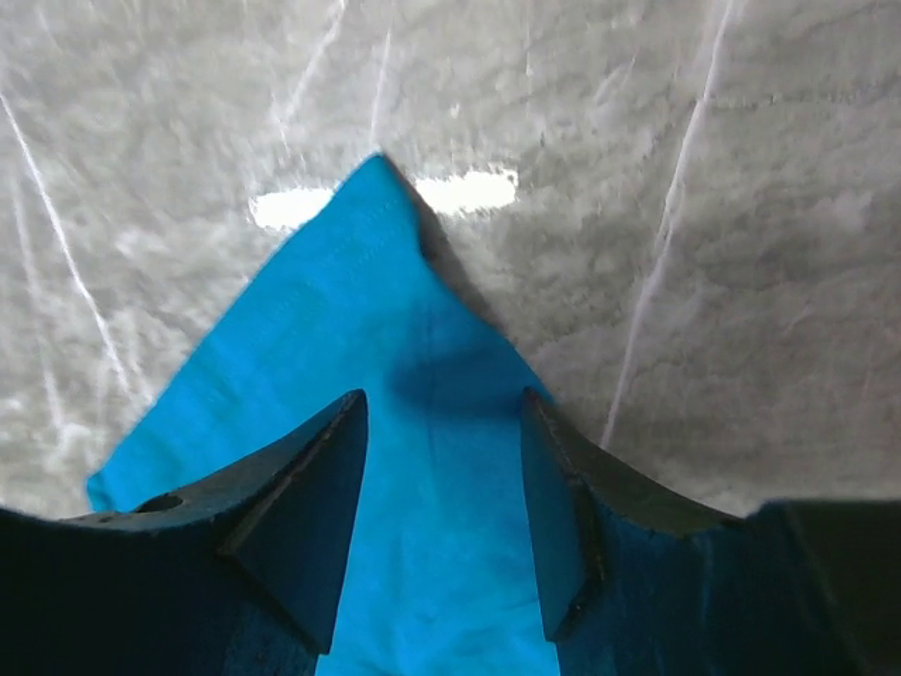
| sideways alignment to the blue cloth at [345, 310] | 1.1 inches to the left |
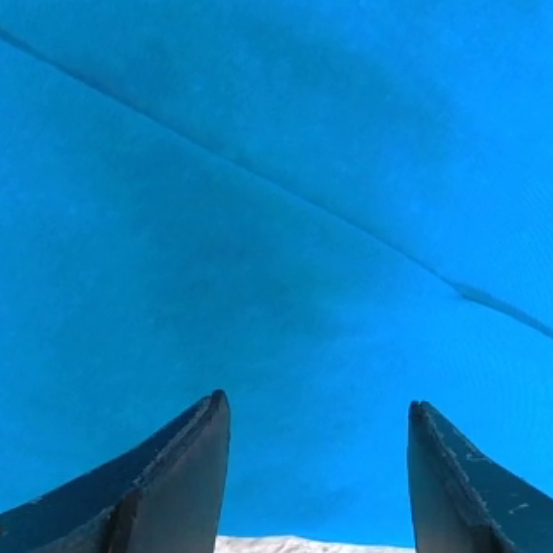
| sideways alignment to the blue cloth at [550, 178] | 2.9 inches to the right |
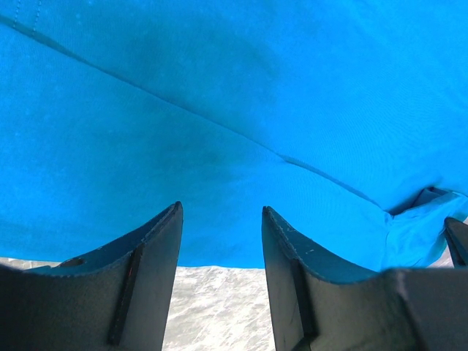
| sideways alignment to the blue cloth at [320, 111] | 2.8 inches to the right |
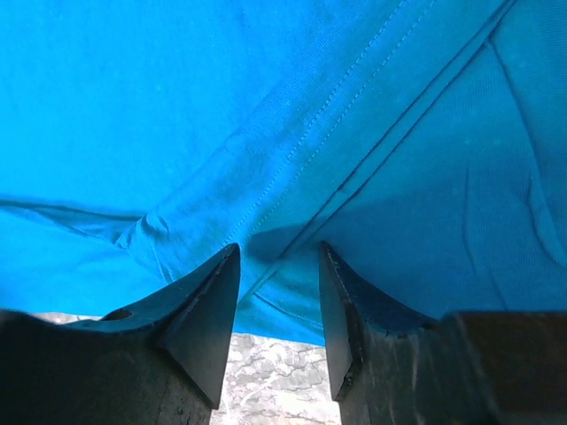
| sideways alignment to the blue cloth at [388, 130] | 1.5 inches to the right |
